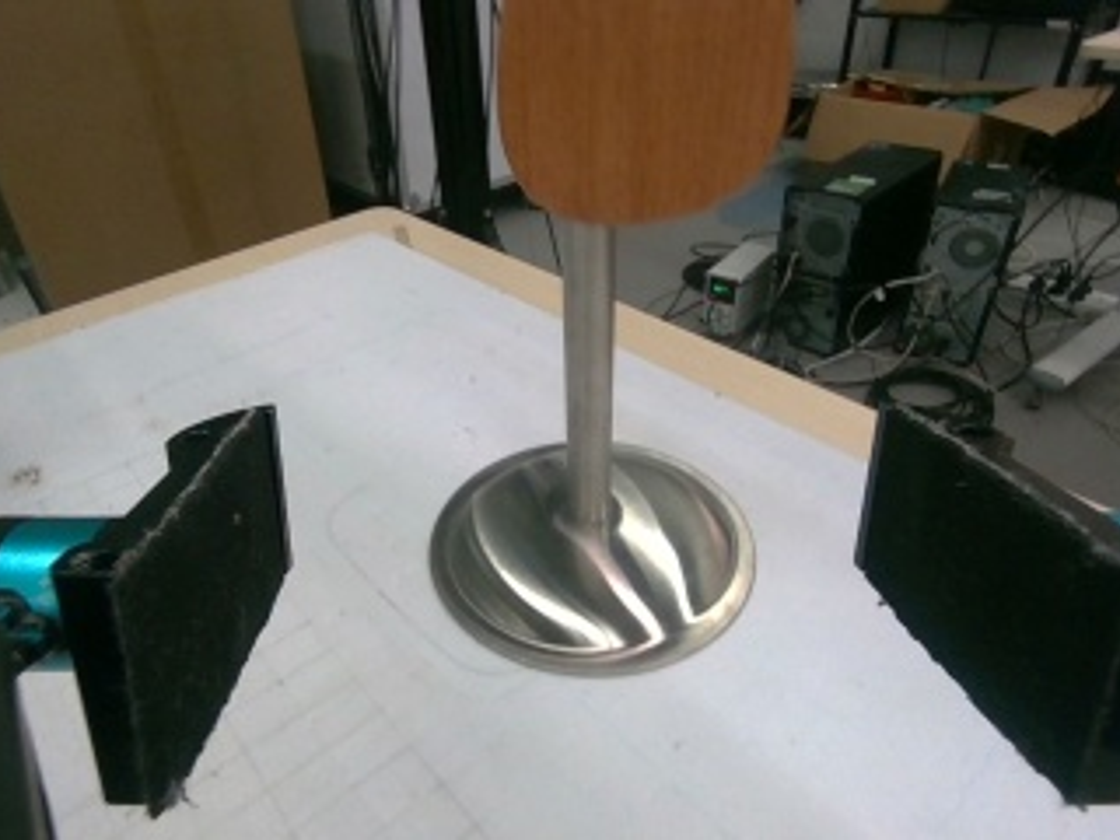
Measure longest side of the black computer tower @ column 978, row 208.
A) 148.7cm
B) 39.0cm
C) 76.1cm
B
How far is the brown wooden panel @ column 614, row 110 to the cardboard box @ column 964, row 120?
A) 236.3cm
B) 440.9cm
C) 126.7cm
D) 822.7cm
A
